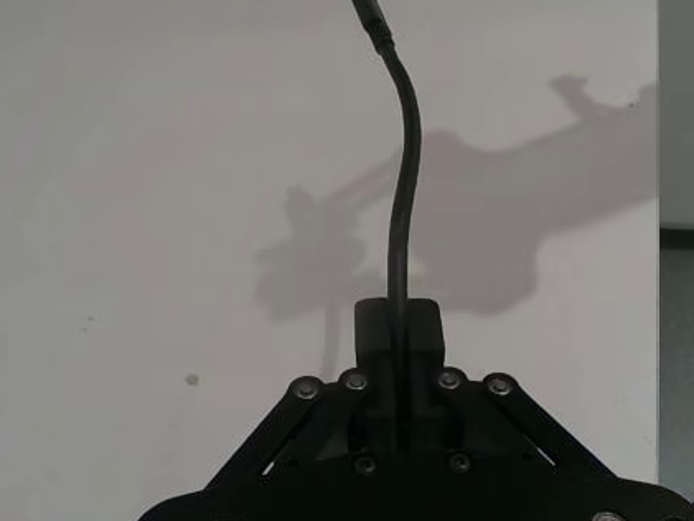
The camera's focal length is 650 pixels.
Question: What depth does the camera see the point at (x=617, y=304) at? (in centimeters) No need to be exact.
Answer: Approximately 25 centimeters.

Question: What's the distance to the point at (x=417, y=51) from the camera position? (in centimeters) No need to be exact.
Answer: Approximately 37 centimeters.

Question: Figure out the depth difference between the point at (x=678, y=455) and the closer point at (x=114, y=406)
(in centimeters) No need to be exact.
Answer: Approximately 76 centimeters.

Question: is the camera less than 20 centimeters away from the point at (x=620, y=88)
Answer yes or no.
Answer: No.

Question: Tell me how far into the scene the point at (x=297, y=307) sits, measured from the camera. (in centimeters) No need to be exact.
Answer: Approximately 29 centimeters.

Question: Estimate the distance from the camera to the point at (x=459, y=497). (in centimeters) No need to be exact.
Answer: Approximately 12 centimeters.

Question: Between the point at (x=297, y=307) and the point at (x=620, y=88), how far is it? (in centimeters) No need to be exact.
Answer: Approximately 20 centimeters.

